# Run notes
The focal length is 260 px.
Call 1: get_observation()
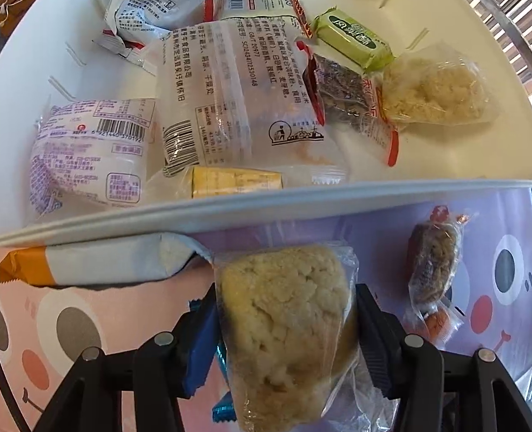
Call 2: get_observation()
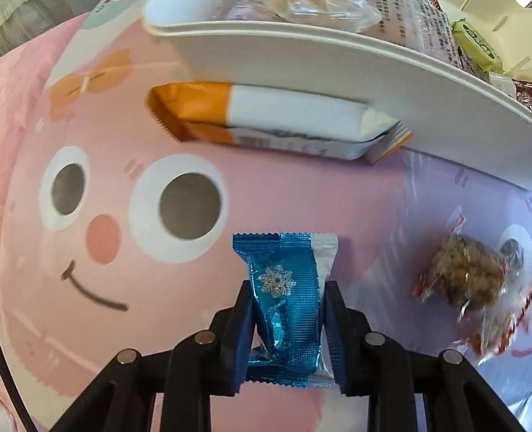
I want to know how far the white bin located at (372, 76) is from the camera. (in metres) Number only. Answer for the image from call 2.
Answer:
0.086
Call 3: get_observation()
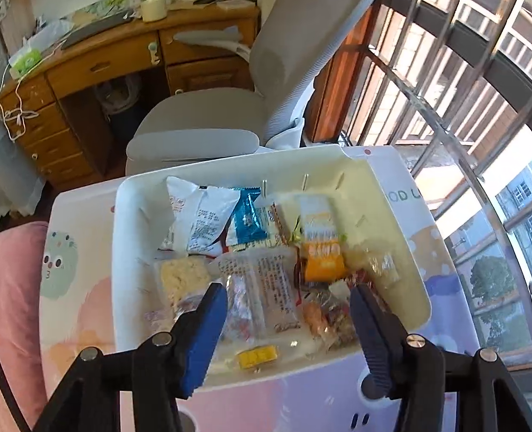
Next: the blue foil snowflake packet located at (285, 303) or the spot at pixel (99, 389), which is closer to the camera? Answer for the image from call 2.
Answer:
spot at pixel (99, 389)
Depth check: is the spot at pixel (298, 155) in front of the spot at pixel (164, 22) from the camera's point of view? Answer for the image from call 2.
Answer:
No.
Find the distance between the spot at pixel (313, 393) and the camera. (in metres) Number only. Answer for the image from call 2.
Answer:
0.136
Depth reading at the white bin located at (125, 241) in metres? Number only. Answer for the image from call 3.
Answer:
0.273
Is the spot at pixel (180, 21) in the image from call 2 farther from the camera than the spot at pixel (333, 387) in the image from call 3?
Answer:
No.
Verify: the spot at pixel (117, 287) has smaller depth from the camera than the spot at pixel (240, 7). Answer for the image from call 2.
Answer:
No.
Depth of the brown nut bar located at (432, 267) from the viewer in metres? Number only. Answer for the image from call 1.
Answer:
0.124
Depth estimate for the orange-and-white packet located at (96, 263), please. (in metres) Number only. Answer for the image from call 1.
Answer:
0.094
